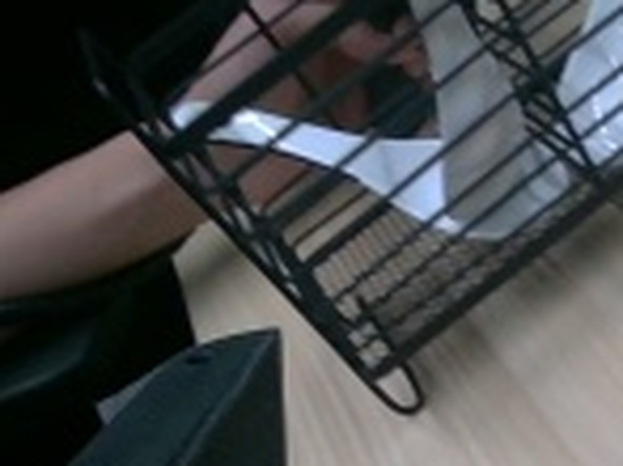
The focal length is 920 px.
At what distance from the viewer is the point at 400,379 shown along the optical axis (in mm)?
333

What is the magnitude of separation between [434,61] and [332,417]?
0.456ft

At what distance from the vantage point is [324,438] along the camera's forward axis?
0.34 meters

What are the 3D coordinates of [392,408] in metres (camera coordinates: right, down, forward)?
(0.029, 0.062, 0.324)

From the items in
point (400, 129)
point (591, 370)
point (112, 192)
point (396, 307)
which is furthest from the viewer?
point (112, 192)

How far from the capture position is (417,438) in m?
0.30

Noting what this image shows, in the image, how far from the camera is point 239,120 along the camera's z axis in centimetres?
31.6

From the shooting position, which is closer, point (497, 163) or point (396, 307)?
point (497, 163)

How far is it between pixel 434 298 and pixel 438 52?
10.6 centimetres

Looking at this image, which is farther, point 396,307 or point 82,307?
point 82,307

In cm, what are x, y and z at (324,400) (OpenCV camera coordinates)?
(0.5, 6.4, 35.1)

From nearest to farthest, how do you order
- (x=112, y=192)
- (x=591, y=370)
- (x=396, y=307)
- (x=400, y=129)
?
(x=591, y=370) < (x=400, y=129) < (x=396, y=307) < (x=112, y=192)

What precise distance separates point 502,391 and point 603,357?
3.6 centimetres

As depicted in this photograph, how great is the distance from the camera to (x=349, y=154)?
0.30 meters

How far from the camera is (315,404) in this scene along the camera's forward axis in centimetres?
35.3

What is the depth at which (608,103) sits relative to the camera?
29.1cm

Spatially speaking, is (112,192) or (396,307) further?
(112,192)

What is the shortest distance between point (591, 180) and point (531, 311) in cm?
5.5

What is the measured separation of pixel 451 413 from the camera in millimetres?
304

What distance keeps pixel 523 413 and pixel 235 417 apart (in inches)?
8.46

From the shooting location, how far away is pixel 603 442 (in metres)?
0.26

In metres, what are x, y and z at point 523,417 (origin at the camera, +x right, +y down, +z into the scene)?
(0.067, 0.058, 0.283)

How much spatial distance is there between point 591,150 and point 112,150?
8.85 inches
